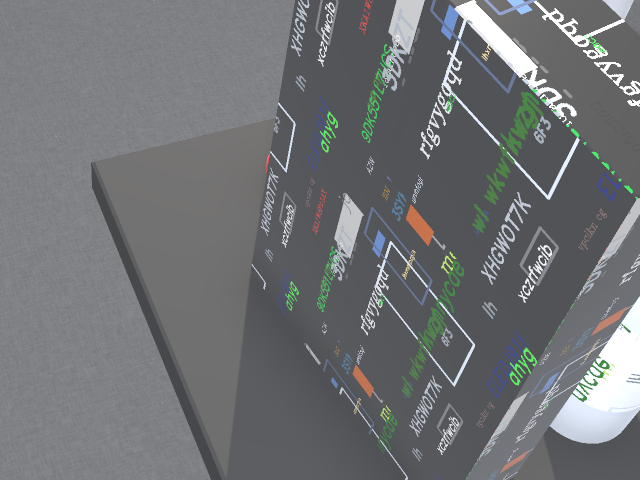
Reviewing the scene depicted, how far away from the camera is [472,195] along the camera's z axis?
0.442 meters

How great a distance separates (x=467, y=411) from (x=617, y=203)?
0.174m

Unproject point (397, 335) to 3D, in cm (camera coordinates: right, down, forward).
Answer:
(3.8, 4.7, 54.5)

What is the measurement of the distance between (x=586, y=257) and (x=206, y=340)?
0.298m

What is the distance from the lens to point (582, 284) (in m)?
0.405

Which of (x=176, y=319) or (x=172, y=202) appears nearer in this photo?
(x=176, y=319)

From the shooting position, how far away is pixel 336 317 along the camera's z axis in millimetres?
597

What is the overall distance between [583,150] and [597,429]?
0.292m

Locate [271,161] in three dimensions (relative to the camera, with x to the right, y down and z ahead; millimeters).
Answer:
(-26, -41, 587)

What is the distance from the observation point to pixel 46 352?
137.5 cm

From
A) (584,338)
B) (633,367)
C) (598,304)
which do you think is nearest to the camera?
(598,304)

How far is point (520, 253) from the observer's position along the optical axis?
0.430 m

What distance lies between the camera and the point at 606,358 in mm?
573

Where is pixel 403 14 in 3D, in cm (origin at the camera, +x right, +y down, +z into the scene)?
(3.2, -8.7, 43.2)

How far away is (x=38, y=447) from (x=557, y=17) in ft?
3.407

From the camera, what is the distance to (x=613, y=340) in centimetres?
56.1

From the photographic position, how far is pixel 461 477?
1.799 ft

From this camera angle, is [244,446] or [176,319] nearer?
[244,446]

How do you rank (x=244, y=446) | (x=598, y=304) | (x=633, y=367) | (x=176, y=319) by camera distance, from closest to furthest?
(x=598, y=304), (x=633, y=367), (x=244, y=446), (x=176, y=319)

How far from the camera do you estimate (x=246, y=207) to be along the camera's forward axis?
0.703m

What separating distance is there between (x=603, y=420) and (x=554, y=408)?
3.44 inches

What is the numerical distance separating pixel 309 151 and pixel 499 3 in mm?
161
